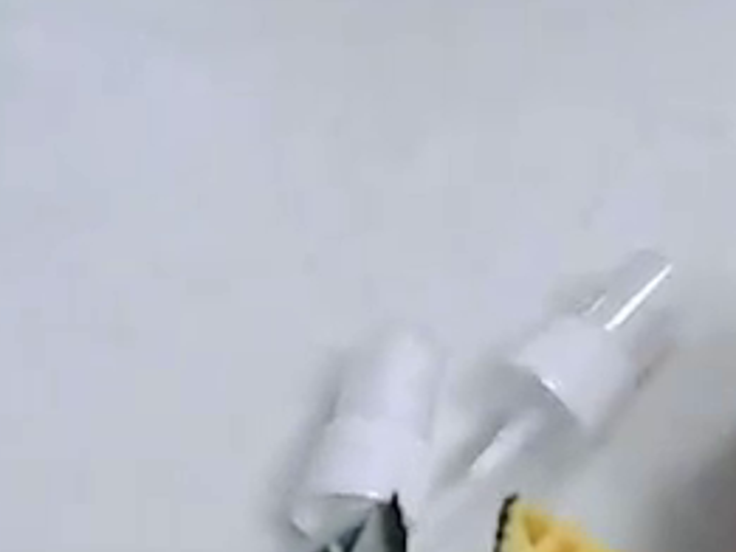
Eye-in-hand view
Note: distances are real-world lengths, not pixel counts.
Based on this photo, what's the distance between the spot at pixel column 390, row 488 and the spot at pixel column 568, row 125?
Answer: Best guess: 11.2 cm.
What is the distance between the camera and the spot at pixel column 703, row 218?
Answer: The spot at pixel column 703, row 218 sits about 27.8 cm away.
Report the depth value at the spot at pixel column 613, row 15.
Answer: It's 33.0 cm away.
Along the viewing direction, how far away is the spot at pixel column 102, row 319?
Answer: Looks like 29.0 cm.
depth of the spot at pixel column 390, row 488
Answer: The camera is 23.6 cm from the spot at pixel column 390, row 488.
